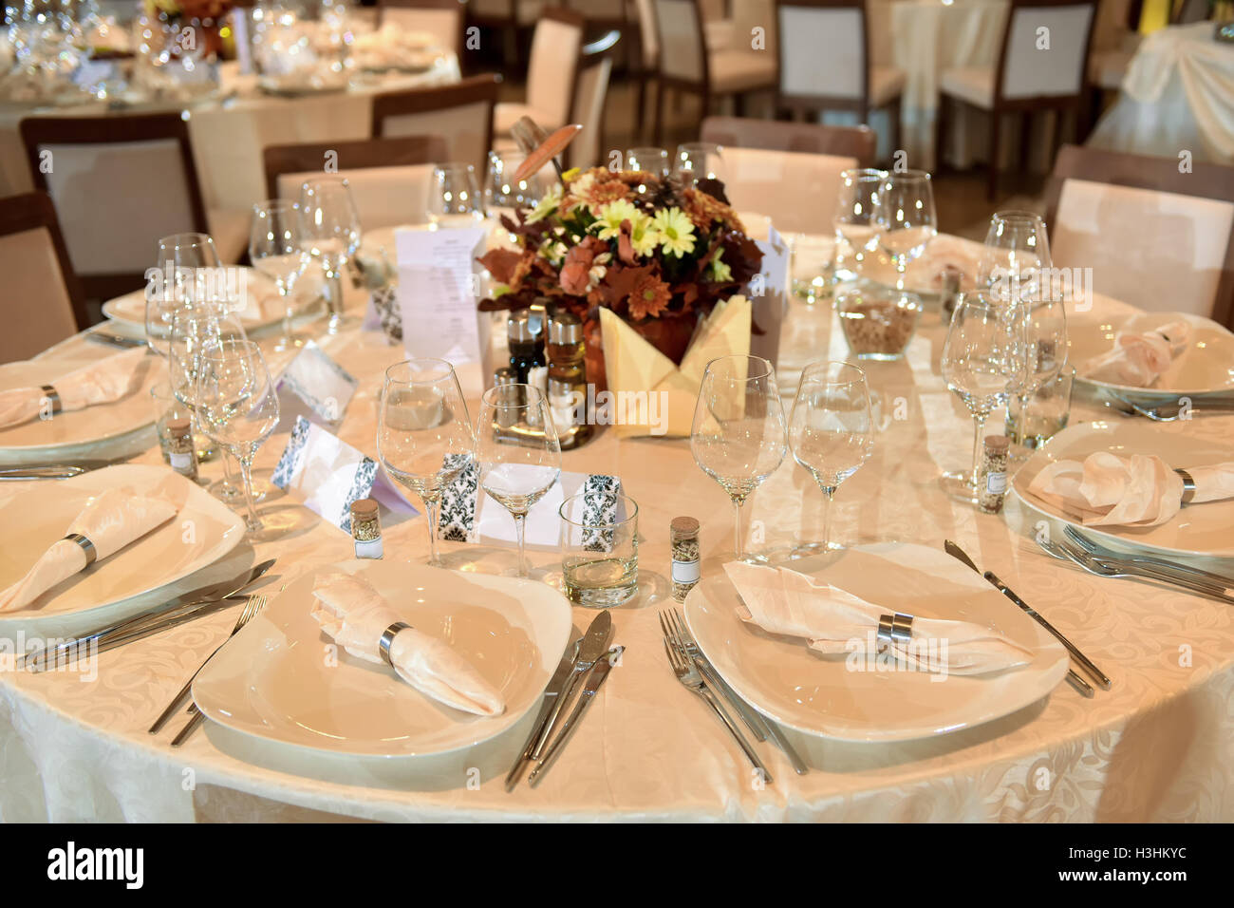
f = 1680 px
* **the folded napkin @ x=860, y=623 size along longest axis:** 0.8 feet
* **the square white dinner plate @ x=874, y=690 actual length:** 0.9 feet
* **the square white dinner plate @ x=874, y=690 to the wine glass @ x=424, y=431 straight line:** 1.3 feet
